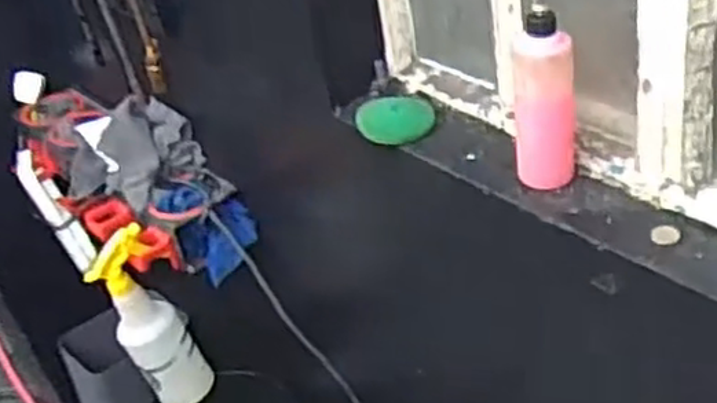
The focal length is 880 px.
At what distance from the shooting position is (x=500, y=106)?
0.886 m

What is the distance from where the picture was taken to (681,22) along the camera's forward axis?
2.097 ft

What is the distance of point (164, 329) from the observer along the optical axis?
134.8 cm

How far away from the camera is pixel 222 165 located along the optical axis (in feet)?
4.311

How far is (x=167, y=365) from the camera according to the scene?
4.549ft

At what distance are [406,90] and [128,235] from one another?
48.8 cm

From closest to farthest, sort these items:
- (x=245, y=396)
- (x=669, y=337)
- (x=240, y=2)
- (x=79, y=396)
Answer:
(x=669, y=337)
(x=240, y=2)
(x=245, y=396)
(x=79, y=396)

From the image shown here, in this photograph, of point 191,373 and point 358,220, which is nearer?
point 358,220

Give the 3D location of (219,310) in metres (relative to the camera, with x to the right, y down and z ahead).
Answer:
(-0.234, 0.186, 1.564)

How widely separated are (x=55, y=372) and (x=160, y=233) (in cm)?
85.7

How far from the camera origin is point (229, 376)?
163.5 centimetres

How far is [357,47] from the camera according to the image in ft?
3.128

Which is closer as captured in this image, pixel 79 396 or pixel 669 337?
pixel 669 337

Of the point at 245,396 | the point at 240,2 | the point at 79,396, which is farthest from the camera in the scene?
the point at 79,396

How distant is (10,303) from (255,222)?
2.837ft

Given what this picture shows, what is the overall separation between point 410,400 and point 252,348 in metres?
0.429

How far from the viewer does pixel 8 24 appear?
58.38 inches

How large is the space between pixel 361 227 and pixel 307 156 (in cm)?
12.9

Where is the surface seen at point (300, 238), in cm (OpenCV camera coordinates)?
(-7.9, 5.2, 126.0)

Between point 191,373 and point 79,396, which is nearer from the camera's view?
point 191,373

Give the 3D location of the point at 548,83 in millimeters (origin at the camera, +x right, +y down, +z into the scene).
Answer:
(160, -100, 730)

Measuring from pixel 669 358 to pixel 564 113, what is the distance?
275 mm

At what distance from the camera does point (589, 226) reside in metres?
0.748
